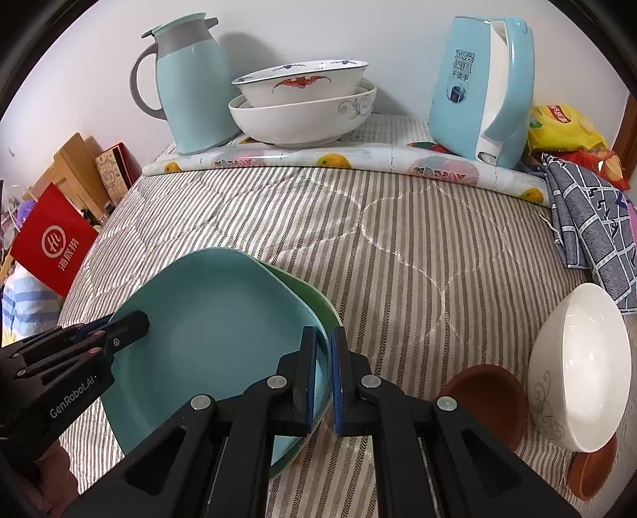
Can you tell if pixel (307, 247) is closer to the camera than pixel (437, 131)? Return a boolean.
true

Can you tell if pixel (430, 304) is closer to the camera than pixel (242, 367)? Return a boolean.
false

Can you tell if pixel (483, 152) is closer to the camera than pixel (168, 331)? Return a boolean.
false

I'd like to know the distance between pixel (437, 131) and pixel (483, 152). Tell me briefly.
About 8 cm, straight-line.

